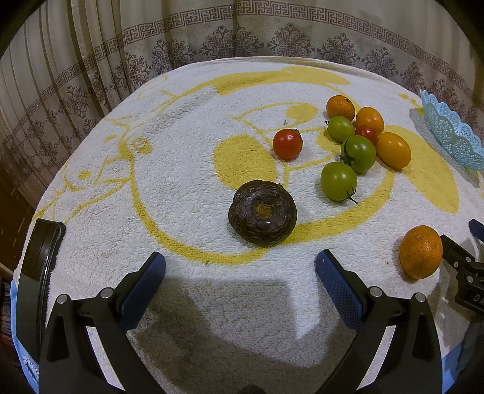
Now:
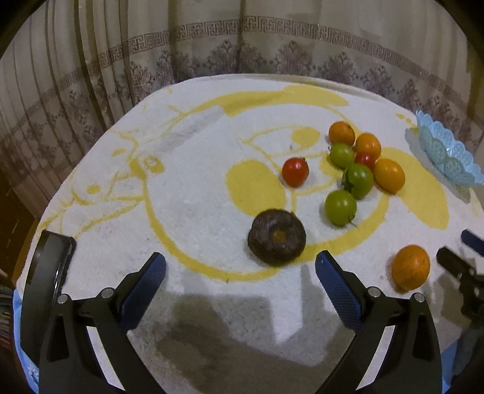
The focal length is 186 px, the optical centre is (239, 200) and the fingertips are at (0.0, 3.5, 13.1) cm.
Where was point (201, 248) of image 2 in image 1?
[181, 227]
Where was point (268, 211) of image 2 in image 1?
[251, 182]
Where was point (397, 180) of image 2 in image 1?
[402, 155]
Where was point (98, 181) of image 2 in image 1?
[89, 166]
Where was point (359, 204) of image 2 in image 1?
[360, 180]
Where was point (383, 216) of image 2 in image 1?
[388, 195]
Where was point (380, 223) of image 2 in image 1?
[385, 202]
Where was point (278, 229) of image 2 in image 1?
[262, 203]
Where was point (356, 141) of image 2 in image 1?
[356, 116]
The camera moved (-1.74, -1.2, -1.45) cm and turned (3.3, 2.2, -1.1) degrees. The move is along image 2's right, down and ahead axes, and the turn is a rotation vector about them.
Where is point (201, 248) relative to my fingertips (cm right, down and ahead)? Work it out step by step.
Match in image 1: (181, 227)
Lens distortion: small
Corrected for the turn = (181, 227) rotated by (-3.3, -2.2, 1.1) degrees = (172, 237)
Disparity in x = 172 - 201 = -29 px
Pixels from centre = 172 - 239 = -67 px
Depth = (focal length * move right - pixels from centre * move ahead) / disparity = (186 * (-1.74) - (-67) * (-1.45)) / (-29) = (-323.64 - 97.15) / (-29) = -420.79 / (-29) = 14.5 cm
Right of the camera ~ -3.1 cm
Down from the camera ~ 3.9 cm
From the fingertips = (right, down, depth) - fingertips = (-3.1, 3.9, 14.5) - (0.0, 3.5, 13.1) = (-3.1, 0.4, 1.4) cm
Would closing now pinch that exact spot? maybe
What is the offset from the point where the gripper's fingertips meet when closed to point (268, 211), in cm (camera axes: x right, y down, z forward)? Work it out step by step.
Match in image 1: (251, 182)
Lens distortion: small
Corrected for the turn = (251, 182) rotated by (-3.3, -2.2, 1.1) degrees = (244, 193)
Disparity in x = 244 - 268 = -24 px
Pixels from centre = 244 - 239 = 5 px
Depth = (focal length * move right - pixels from centre * move ahead) / disparity = (186 * (-1.74) - 5 * (-1.45)) / (-24) = (-323.64 - (-7.25)) / (-24) = -316.39 / (-24) = 13.2 cm
Right of the camera = (x - centre x) * depth / focal length = (268 - 239) * 13.2 / 186 = 2.1 cm
Down from the camera = (y - centre y) * depth / focal length = (211 - 200) * 13.2 / 186 = 0.8 cm
From the fingertips = (right, down, depth) - fingertips = (2.1, 0.8, 13.2) - (0.0, 3.5, 13.1) = (2.1, -2.7, 0.1) cm
Would closing now pinch that exact spot? no
